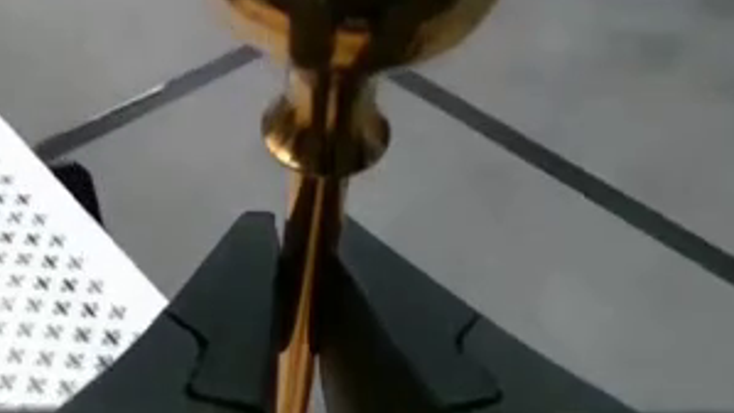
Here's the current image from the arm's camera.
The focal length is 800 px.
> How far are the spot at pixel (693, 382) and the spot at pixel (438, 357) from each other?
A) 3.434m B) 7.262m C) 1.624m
C)
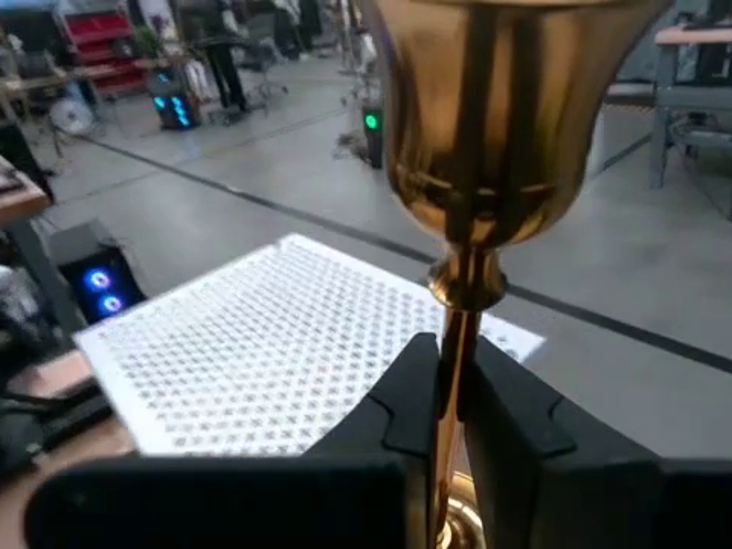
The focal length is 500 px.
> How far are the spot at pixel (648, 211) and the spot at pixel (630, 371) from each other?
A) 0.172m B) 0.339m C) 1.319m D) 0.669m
C)
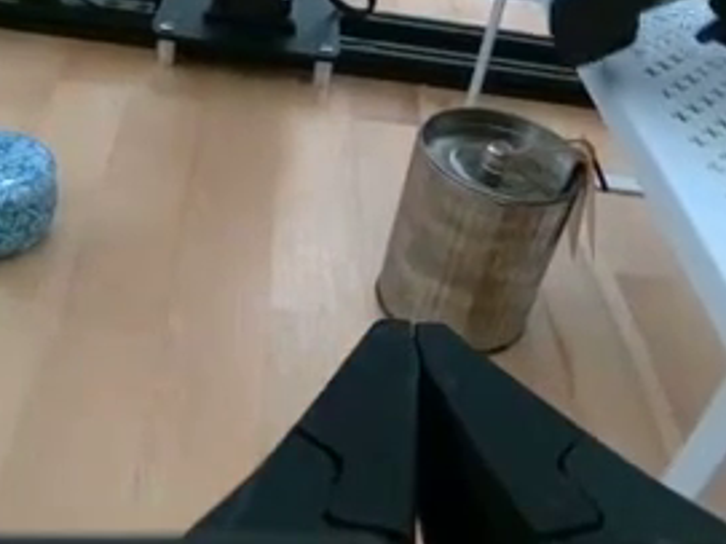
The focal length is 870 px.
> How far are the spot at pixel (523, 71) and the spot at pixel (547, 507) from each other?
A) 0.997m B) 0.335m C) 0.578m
C)
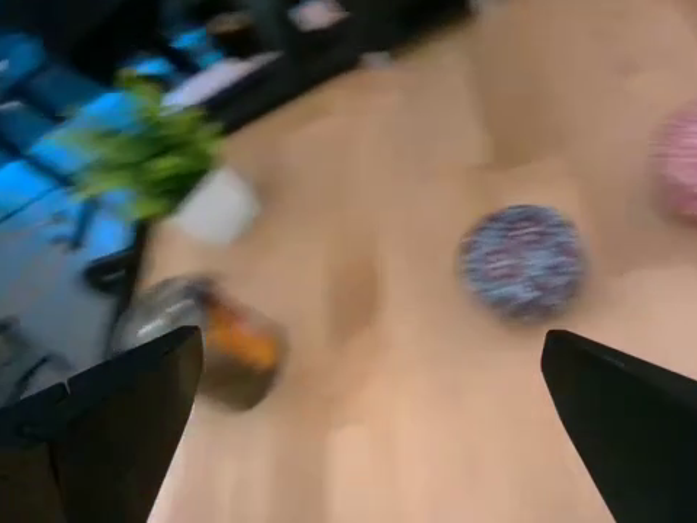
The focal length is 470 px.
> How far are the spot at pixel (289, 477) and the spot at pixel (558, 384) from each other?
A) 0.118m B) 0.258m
B)
